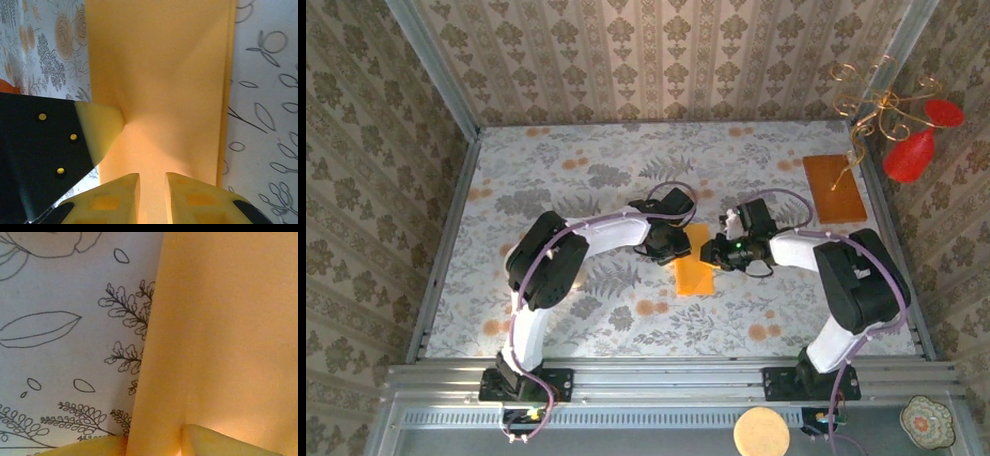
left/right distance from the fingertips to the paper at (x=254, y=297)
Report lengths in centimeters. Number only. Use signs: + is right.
3.3

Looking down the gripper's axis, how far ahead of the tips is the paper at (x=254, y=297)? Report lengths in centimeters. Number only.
1.3

